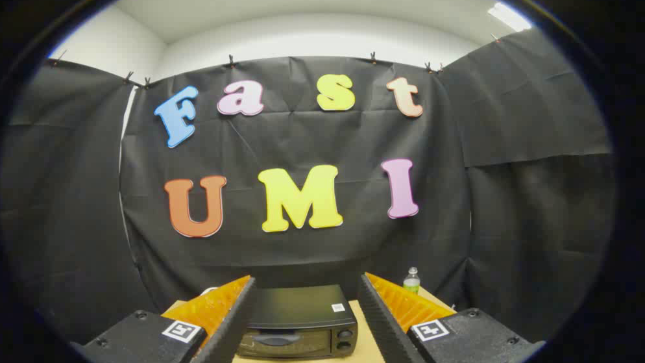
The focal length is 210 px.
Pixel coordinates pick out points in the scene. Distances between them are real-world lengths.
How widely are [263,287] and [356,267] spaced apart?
43.8 centimetres

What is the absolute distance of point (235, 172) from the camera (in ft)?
2.829

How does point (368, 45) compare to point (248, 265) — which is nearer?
point (248, 265)

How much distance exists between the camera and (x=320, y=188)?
36.03 inches

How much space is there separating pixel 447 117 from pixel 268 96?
98.6 centimetres

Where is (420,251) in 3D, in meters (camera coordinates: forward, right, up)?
(0.935, 0.510, -0.401)

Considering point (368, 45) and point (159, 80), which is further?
point (368, 45)

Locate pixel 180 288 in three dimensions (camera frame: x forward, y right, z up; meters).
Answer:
(0.705, -0.691, -0.587)

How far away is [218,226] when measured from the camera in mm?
806

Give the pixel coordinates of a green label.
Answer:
(412, 288)

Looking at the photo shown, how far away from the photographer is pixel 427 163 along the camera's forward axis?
3.211ft

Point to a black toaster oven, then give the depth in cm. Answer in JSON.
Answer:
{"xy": [298, 323], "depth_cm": 37.9}

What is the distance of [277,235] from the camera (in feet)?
2.797

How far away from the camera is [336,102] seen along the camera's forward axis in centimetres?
95.5

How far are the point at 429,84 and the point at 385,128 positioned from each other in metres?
0.532

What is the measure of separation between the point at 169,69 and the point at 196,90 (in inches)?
15.48

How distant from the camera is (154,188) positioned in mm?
761

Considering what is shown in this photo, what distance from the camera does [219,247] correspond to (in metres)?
0.787

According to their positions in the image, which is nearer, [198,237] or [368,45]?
[198,237]
